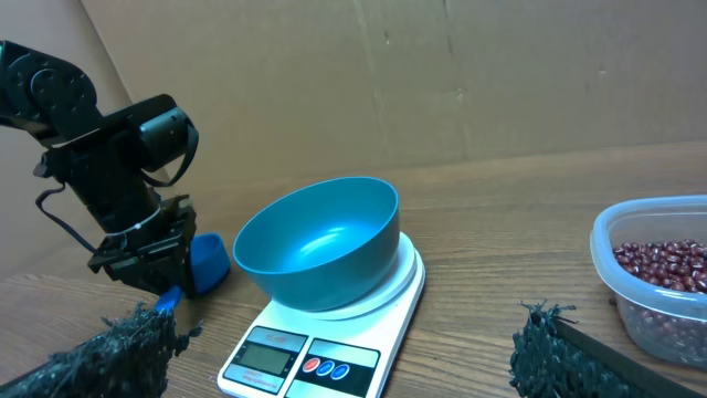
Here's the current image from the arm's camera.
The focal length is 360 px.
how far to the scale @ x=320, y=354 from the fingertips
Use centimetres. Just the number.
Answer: 23.6
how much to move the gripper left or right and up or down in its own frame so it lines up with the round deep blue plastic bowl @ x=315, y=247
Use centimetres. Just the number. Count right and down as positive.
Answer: (-4.3, 15.6)
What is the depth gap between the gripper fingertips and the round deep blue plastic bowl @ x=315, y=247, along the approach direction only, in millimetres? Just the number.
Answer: 286
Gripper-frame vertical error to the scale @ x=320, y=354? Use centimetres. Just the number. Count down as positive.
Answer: 17.9
